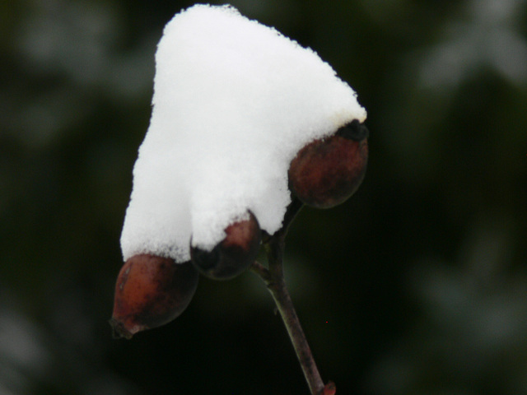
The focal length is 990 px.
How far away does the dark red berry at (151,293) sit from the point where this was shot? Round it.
0.14 m
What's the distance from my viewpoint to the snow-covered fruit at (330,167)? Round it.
0.14 m
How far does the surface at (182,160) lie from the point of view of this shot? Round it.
0.14 m
